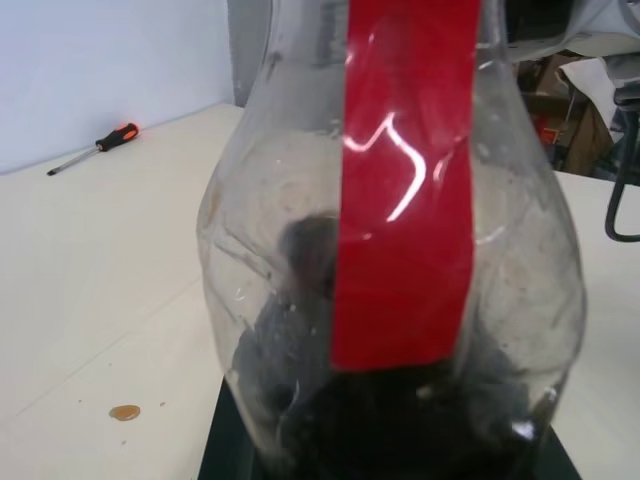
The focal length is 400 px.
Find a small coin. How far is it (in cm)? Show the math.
Pixel: (125, 412)
Opposite edges: (109, 415), (140, 410)
Size in the image = √((140 − 109)² + (415 − 410)²) = 31 px
Real size ≈ 2.0 cm
Depth = focal length × real size ÷ size in the image = 400 × 2.0 ÷ 31 = 25.8 cm
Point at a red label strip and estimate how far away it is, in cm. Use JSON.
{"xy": [405, 200], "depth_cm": 6.0}
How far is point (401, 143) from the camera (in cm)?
6.0
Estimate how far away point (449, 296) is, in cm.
6.1
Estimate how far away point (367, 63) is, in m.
0.061
